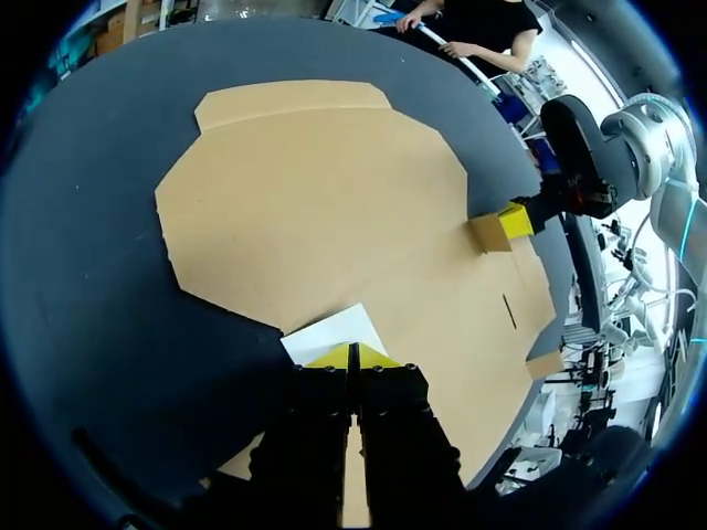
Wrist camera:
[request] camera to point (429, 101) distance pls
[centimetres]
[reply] 25.5 centimetres.
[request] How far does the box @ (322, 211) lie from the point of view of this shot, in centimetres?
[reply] 13.5 centimetres.
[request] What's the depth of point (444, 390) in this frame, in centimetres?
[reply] 13.8 centimetres.
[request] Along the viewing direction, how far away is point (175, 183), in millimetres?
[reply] 97 millimetres.
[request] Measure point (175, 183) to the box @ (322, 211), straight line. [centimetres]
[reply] 9.1 centimetres.
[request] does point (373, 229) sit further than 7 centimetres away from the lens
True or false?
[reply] True.
